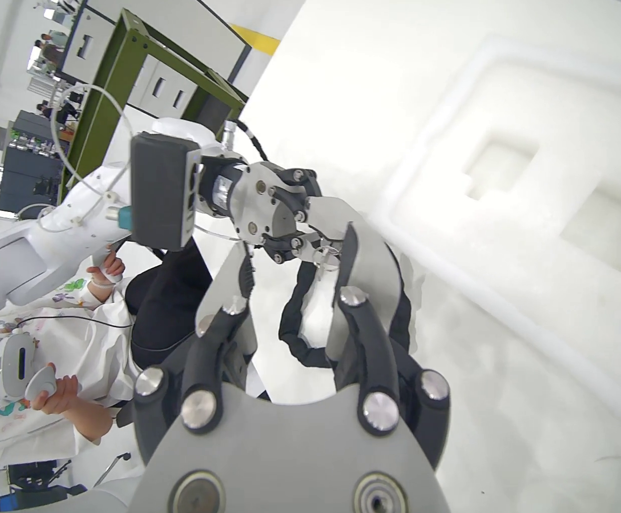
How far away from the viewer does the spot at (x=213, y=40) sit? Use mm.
1254 mm
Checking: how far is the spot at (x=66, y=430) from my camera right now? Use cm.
58.7 cm
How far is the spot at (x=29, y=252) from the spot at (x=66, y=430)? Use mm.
674 mm
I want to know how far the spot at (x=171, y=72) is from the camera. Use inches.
49.7 in
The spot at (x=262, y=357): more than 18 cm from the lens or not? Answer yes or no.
yes
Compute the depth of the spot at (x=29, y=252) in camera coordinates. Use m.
0.257 m
